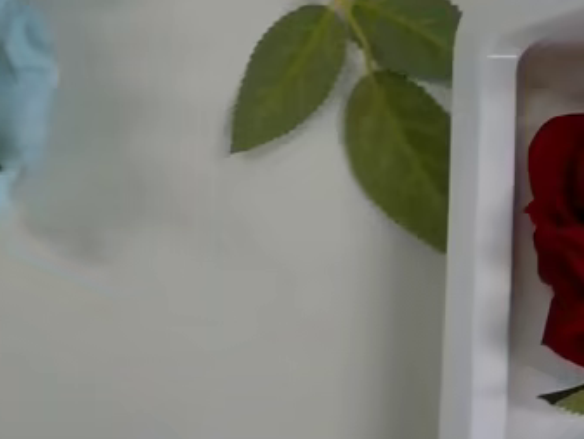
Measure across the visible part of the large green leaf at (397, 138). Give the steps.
True size ≈ 5.4 cm
Endpoints: (397, 75), (397, 222)
Size in pixels = 222 - 75 = 147 px
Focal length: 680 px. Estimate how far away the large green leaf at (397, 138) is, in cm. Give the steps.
Distance = focal length · true size / size in pixels = 680 · 5.4 / 147 = 25.0 cm
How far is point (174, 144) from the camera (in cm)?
24.9
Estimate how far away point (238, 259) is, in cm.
25.1
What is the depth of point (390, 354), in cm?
25.4
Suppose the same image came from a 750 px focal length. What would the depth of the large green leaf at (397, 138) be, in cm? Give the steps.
Distance = focal length · true size / size in pixels = 750 · 5.4 / 147 = 27.6 cm
